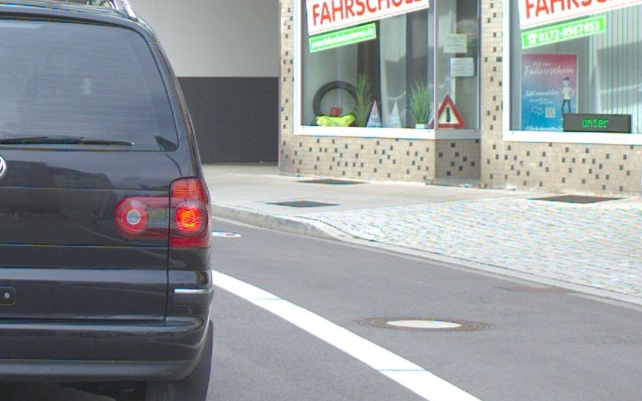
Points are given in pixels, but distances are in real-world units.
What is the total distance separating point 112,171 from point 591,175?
18432 millimetres

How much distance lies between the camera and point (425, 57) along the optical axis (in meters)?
30.8

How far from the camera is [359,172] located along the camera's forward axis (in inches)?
1180

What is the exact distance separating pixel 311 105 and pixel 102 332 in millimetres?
22605

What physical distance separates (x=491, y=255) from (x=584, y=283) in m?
2.17

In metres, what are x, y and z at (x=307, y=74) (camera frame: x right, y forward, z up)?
(-0.16, 31.49, 1.53)

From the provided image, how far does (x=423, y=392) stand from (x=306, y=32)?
19759 millimetres

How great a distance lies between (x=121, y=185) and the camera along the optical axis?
880 centimetres

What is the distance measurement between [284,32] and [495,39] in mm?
7423

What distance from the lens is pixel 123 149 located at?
8.87 m

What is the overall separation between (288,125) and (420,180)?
8345 mm

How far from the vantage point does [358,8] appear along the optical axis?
100 feet

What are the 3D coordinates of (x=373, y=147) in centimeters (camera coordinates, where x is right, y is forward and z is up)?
(61, 3035, 62)

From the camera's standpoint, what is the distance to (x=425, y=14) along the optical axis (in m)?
30.8

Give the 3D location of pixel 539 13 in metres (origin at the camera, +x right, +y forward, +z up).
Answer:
(2.32, 27.51, 1.97)

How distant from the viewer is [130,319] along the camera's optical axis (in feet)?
29.0

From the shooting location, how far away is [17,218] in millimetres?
8729

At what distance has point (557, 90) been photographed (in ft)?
90.8
